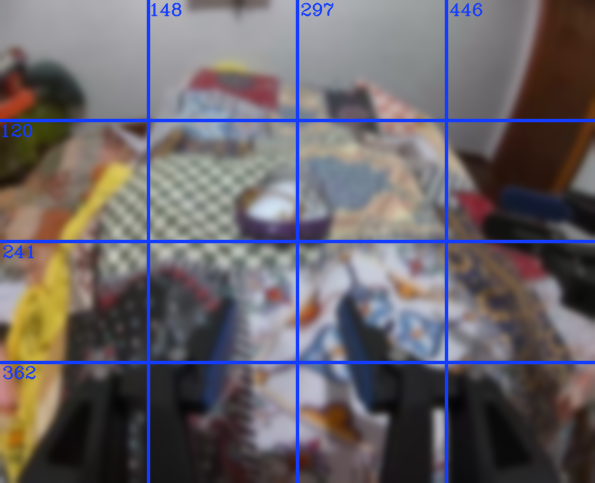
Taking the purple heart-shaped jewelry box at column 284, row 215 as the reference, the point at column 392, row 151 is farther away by 23.2 cm.
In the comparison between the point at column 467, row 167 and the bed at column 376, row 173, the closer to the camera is the bed at column 376, row 173.
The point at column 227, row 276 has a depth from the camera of 24.0 cm.
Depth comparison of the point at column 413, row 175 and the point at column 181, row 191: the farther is the point at column 413, row 175.
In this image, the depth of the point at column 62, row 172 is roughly 64.8 cm.
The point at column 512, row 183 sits 151.1 cm from the camera.
